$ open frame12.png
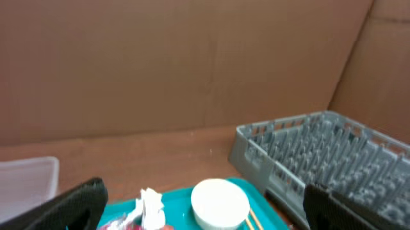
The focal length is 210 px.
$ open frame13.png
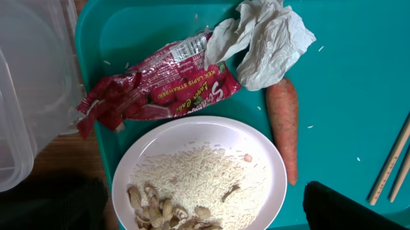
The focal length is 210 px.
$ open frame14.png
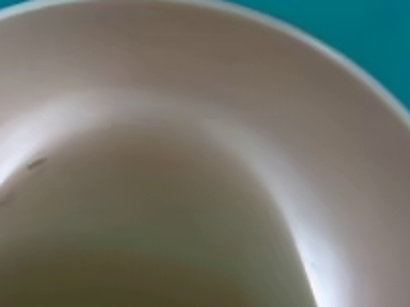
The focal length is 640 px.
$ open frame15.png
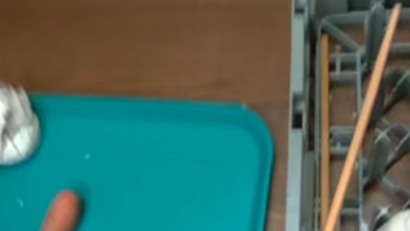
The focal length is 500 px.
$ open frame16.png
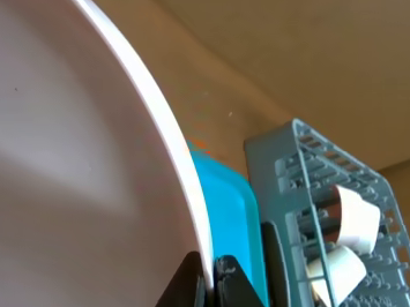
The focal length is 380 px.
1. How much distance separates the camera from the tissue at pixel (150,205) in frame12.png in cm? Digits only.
39
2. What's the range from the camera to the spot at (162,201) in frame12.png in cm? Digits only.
46
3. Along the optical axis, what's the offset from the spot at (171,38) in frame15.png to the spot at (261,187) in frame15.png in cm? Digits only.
-10
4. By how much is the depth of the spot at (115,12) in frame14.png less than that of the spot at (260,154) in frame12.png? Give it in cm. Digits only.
43
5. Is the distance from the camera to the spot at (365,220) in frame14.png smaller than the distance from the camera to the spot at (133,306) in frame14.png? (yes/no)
no
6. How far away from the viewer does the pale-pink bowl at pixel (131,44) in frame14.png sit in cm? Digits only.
11
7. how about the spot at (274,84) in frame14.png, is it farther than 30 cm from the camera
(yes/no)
no
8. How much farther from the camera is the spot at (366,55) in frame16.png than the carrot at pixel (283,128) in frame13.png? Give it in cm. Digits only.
58
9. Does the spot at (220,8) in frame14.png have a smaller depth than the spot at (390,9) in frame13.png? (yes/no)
yes
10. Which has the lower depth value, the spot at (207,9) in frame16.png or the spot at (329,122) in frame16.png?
spot at (207,9) in frame16.png
